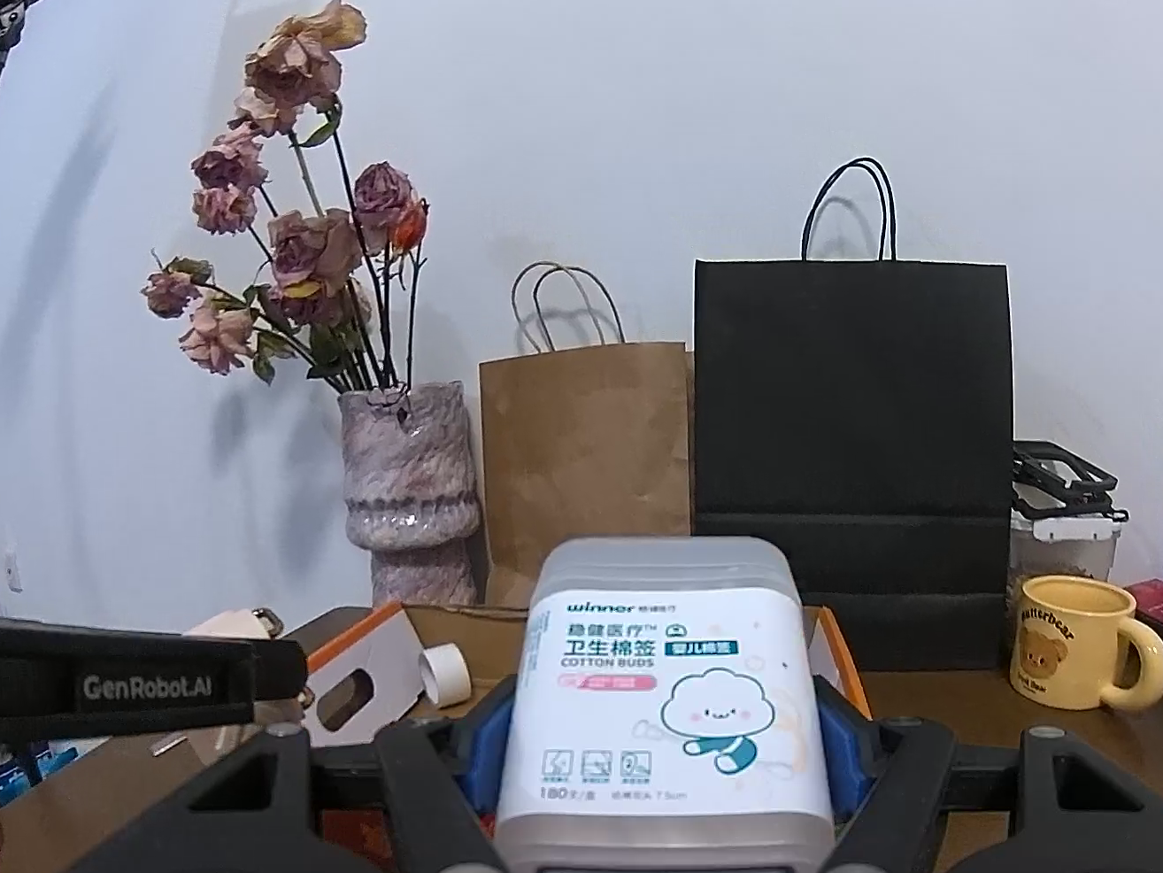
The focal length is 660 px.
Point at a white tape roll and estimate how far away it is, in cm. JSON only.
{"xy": [441, 662], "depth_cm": 44.8}
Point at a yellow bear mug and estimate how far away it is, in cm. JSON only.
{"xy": [1074, 638], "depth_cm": 39.8}
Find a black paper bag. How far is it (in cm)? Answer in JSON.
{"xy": [853, 390], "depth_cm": 48.0}
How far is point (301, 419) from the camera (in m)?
0.696
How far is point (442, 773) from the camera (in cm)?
8.0
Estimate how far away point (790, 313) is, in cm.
48.1
